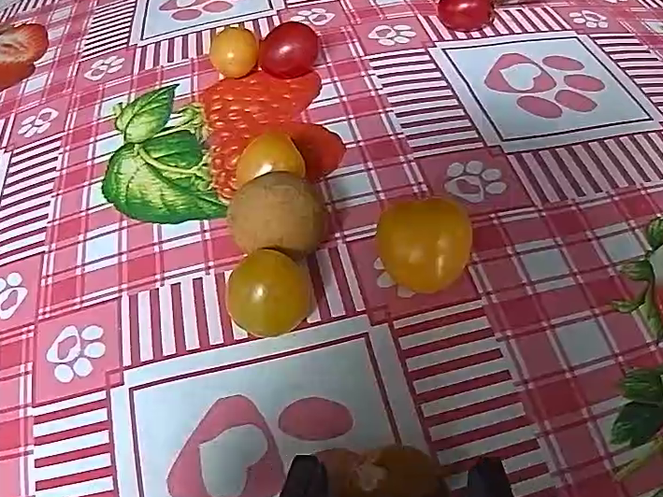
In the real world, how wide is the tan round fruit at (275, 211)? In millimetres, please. 26 mm.
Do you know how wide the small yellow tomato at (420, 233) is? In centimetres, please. 2.3 cm.
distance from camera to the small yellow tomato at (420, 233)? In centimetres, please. 13.9 cm.
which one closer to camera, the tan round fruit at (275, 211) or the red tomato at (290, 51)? The tan round fruit.
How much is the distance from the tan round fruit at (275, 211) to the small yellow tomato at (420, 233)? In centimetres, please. 3.7 cm.
